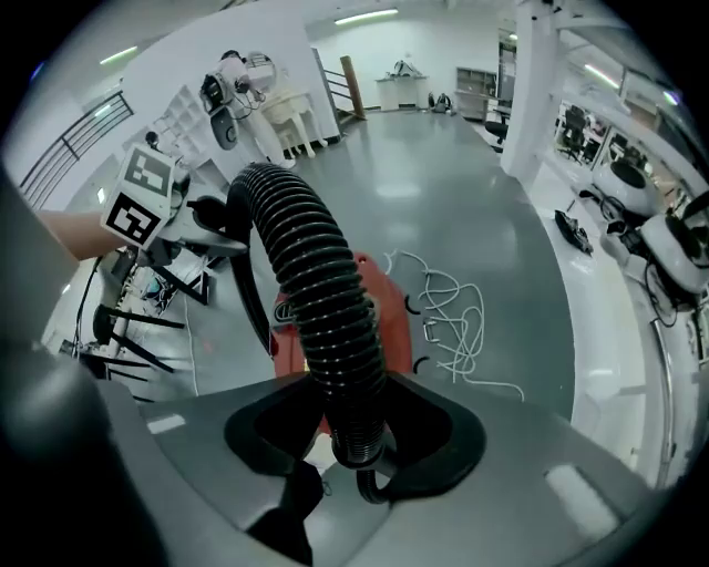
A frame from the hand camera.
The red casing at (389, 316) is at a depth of 8.3 in.
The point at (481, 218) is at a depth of 29.3 in.
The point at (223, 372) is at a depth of 27.9 in.
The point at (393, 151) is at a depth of 54.5 in.
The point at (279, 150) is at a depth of 61.0 in.
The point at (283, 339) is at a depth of 8.8 in.
